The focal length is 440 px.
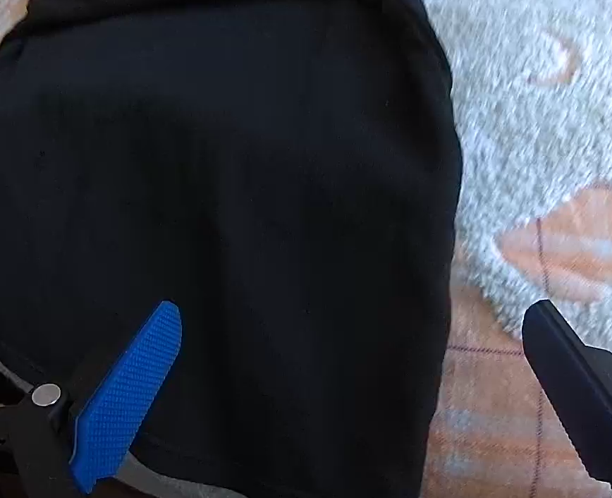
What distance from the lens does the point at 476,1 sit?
20.0 centimetres

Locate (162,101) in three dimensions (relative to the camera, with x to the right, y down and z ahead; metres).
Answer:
(-0.072, -0.070, 0.195)

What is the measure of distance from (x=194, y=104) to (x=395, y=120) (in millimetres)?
93

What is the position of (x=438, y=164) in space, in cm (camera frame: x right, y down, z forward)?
(4.9, -3.1, 15.3)

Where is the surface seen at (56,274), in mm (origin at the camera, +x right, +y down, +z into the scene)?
(-138, 18, 211)

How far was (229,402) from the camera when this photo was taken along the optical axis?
168 mm

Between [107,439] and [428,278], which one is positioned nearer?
[107,439]

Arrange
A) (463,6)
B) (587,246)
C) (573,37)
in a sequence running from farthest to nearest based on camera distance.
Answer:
(463,6) > (573,37) > (587,246)

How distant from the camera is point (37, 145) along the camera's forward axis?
0.226 meters

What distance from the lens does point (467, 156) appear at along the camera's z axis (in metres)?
0.172

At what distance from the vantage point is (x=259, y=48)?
0.680 ft

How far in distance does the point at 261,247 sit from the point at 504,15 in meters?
0.175

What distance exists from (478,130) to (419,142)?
37 mm

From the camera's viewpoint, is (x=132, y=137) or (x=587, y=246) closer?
(x=587, y=246)

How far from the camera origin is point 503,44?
0.180 m

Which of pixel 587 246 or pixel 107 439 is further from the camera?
pixel 587 246

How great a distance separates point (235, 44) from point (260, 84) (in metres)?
0.045

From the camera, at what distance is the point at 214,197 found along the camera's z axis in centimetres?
17.3

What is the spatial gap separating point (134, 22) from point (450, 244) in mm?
248

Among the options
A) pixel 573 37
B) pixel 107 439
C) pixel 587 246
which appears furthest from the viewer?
pixel 573 37

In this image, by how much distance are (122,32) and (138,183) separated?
0.421ft

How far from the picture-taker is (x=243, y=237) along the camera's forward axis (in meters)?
0.168

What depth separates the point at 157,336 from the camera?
0.332ft
